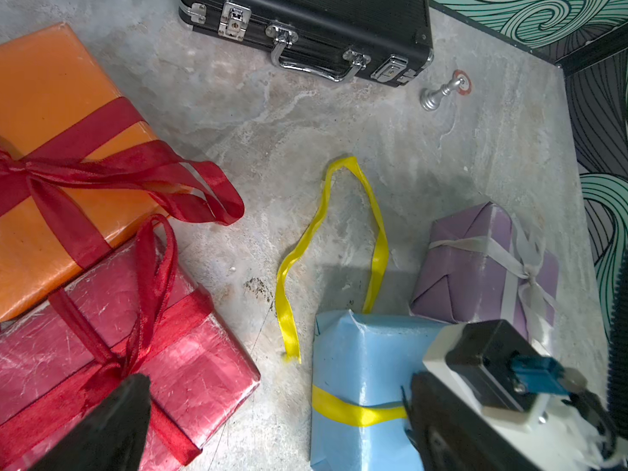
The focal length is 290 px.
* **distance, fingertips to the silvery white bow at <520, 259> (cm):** 36.4
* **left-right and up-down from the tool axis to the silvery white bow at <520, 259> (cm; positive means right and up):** (+27.8, -10.0)
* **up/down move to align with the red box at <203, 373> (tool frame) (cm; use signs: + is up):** -8.7
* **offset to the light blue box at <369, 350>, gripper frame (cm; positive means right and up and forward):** (+7.5, -11.2, +10.6)
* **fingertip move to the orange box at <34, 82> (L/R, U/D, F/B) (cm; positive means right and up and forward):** (-15.6, +7.8, +13.9)
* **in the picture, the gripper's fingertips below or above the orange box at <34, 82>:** below
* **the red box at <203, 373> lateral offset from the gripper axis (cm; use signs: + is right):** -5.1
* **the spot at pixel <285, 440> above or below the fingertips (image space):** below
